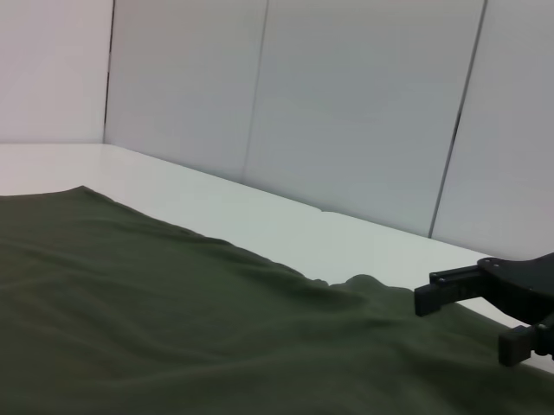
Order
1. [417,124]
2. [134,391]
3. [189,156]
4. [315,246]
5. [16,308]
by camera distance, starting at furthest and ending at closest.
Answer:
1. [189,156]
2. [417,124]
3. [315,246]
4. [16,308]
5. [134,391]

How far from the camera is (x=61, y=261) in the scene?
518 mm

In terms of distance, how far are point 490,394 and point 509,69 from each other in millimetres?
552

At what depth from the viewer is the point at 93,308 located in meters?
0.43

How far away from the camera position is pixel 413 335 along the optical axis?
47.0cm

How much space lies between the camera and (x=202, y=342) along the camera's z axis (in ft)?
1.32

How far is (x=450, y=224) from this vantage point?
2.793 ft

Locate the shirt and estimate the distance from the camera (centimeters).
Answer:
(174, 328), 41.7 centimeters

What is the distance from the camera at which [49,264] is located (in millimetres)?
508

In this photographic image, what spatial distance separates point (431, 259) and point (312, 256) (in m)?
0.18

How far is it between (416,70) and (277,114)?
267 mm

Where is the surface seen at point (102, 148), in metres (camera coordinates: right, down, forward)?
(-0.374, -0.140, 1.178)

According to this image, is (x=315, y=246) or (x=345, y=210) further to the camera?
(x=345, y=210)

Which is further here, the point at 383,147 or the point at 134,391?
the point at 383,147

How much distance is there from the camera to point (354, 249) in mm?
725

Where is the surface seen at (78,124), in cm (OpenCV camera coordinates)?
(-42.6, -19.1, 117.5)

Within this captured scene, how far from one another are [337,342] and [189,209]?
415mm

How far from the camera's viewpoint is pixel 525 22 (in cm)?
76.3
